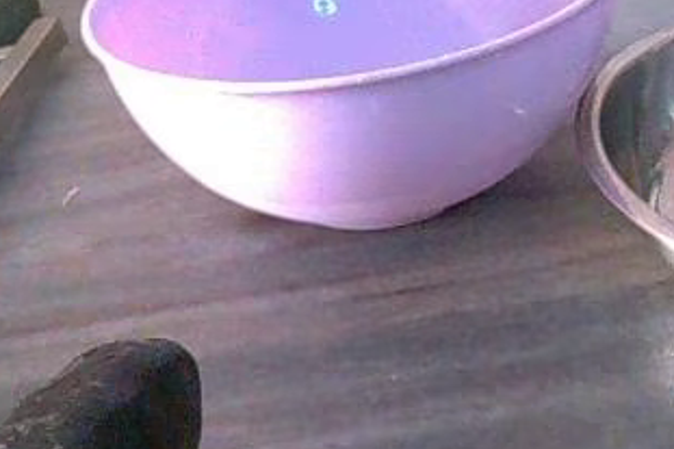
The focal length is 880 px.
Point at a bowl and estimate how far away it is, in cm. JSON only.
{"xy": [352, 37], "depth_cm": 27.5}
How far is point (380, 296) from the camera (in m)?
0.220
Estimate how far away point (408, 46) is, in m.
0.272
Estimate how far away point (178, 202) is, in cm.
26.5
